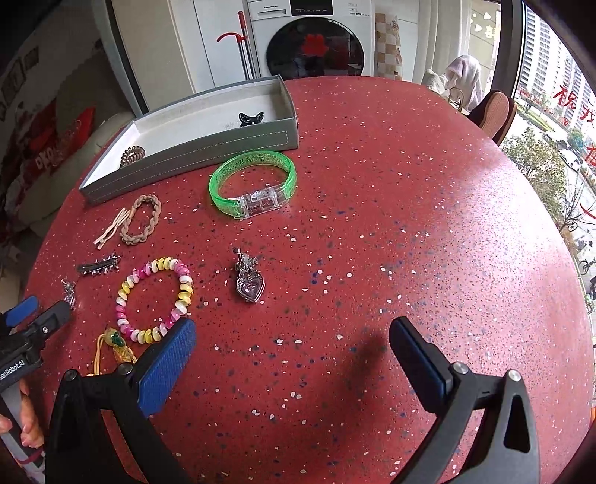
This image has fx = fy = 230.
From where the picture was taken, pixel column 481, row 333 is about 10.3 cm away.
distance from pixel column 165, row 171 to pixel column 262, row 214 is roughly 13.2 cm
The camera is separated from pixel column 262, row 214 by 17.1 cm.
